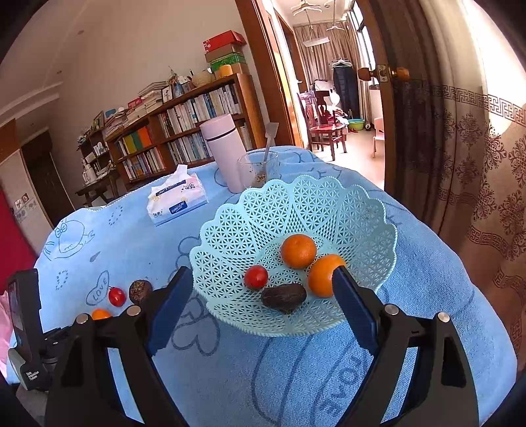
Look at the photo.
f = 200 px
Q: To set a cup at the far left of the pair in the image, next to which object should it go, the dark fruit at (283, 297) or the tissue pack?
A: the tissue pack
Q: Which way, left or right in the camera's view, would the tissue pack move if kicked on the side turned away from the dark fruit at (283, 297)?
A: right
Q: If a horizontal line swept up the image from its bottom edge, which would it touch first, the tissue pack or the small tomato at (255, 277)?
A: the small tomato
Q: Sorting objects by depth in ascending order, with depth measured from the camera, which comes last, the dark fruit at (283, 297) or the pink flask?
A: the pink flask
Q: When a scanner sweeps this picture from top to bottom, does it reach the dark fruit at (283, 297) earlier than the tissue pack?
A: no
